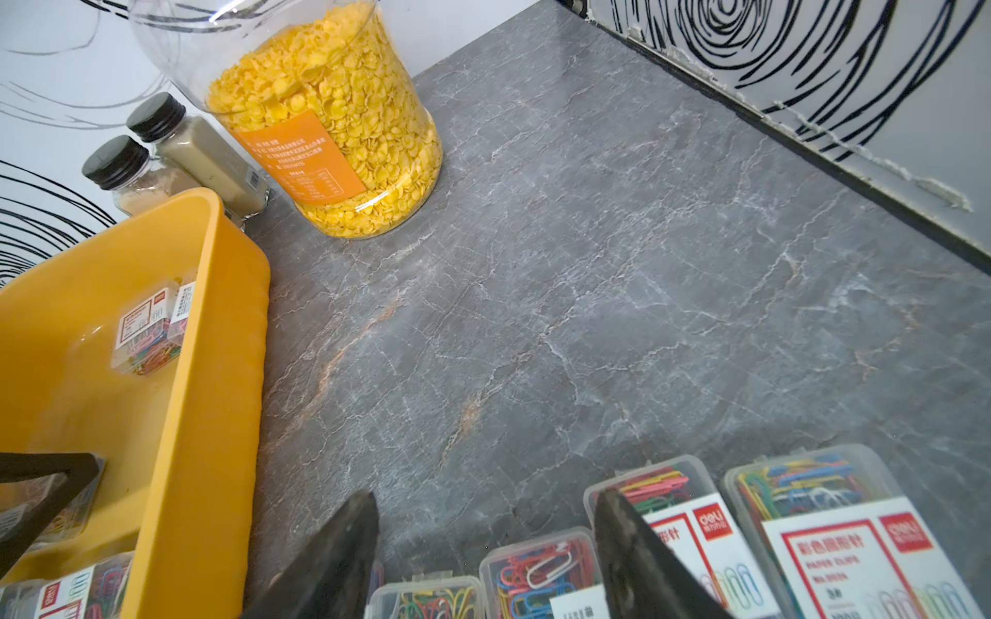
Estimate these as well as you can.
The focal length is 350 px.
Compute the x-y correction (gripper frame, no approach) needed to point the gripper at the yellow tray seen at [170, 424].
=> Left: 15.7 cm; down: 3.6 cm
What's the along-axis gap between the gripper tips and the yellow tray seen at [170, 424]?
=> About 6.6 cm
